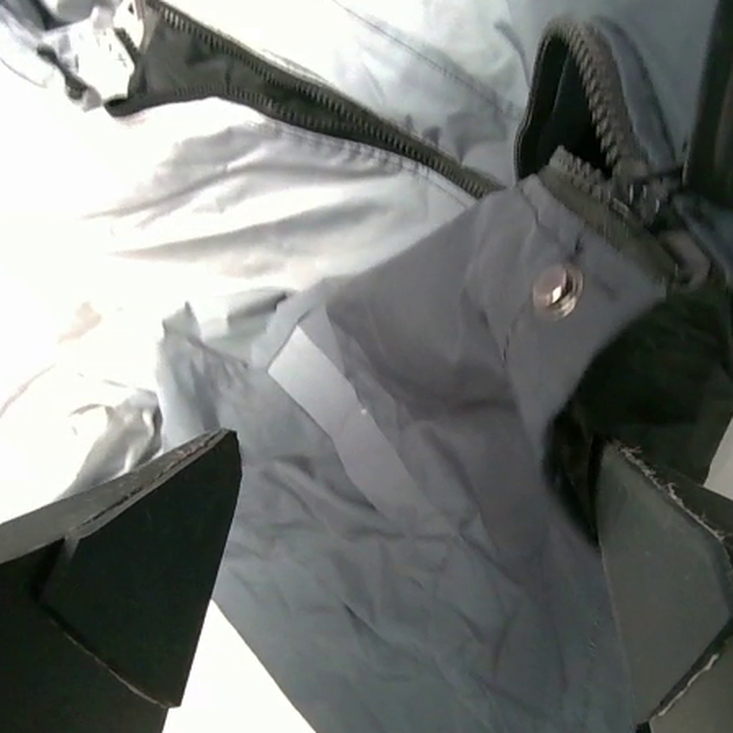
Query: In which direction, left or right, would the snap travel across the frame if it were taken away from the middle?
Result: right
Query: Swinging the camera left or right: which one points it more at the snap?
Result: right
